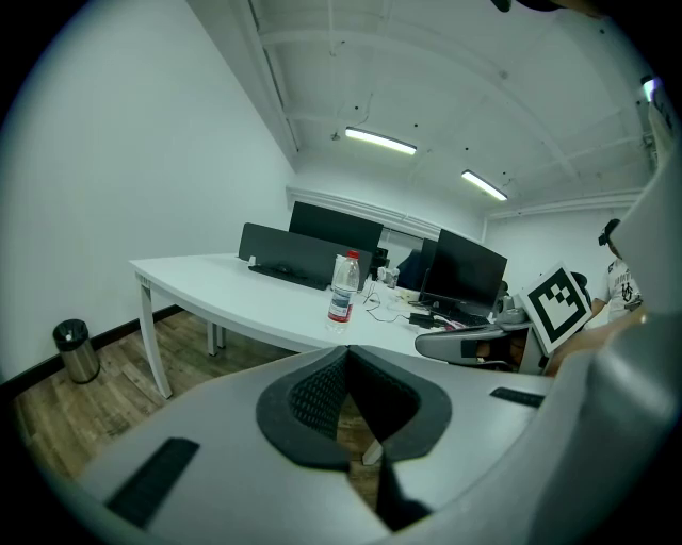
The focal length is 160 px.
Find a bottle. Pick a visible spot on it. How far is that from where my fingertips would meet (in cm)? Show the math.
Where the fingertips would meet: at (354, 344), depth: about 11.0 cm
Bottle: at (346, 279), depth: about 41.2 cm
Ahead = object depth - fingertip depth = 41.2 - 11.0 = 30.2 cm
Right of the fingertips: about 0.2 cm
Down from the fingertips: about -3.0 cm
Total distance = sqrt(ahead^2 + right^2 + down^2) = sqrt(30.2^2 + 0.2^2 + (-3.0)^2) = 30.3 cm
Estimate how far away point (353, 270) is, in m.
0.420
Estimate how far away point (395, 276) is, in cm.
140.0
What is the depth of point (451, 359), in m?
0.128
